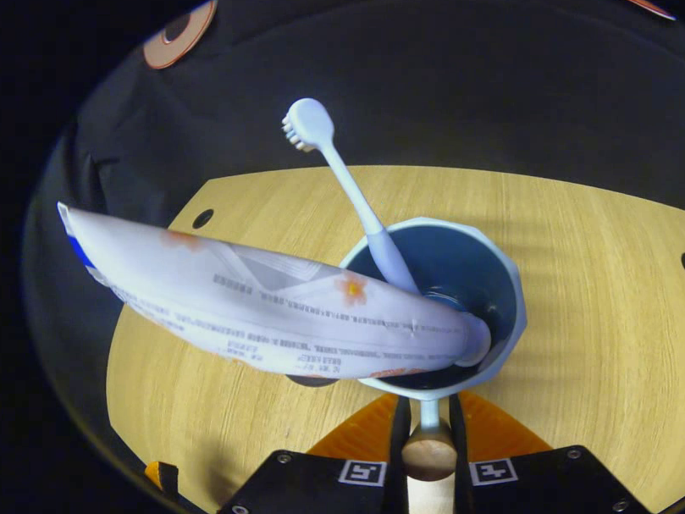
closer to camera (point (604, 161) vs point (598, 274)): point (598, 274)
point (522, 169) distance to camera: 28.5 centimeters
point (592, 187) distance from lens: 23.3 centimeters
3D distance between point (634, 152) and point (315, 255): 41.2 centimeters
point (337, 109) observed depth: 31.4 centimeters
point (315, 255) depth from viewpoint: 29.0 centimeters
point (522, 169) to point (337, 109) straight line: 26.5 centimeters
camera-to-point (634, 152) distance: 15.3 centimeters
